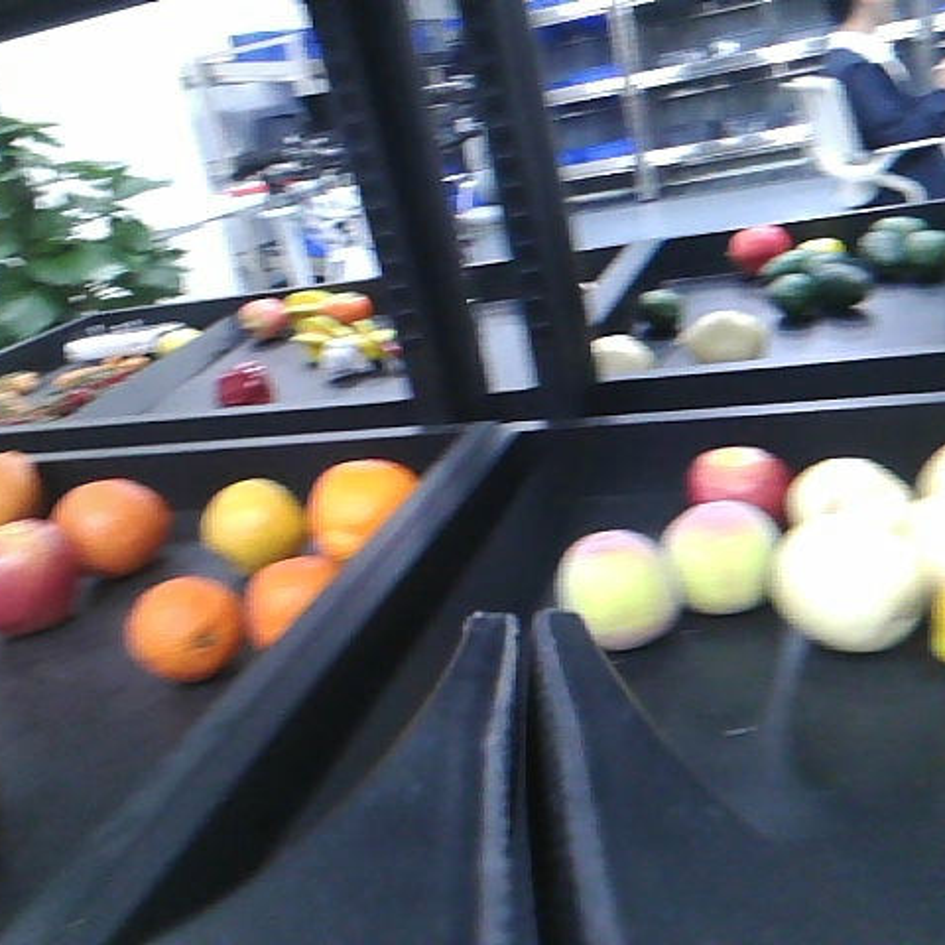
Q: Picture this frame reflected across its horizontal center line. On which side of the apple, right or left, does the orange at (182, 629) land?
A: right
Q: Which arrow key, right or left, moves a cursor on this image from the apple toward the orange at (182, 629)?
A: right
